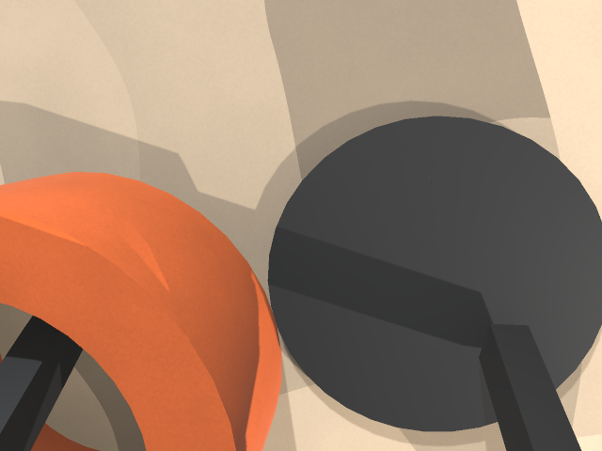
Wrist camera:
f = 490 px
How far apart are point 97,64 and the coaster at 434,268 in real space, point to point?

Measured point to point, point 97,64 and the coaster at 434,268 are 10.8 centimeters apart.

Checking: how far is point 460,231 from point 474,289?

In the real scene, point 460,231 and point 474,289 are separated by 1.7 centimeters, point to point.

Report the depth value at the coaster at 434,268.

The distance from the camera to the coaster at 434,268 is 13.0 centimeters.

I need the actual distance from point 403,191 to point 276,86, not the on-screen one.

The estimated distance from point 276,86 to point 403,191 is 4.3 centimeters.

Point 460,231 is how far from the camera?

Seen from the camera, point 460,231 lies at a depth of 12.7 centimeters.

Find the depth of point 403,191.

From the look of it, point 403,191 is 12.7 centimeters from the camera.

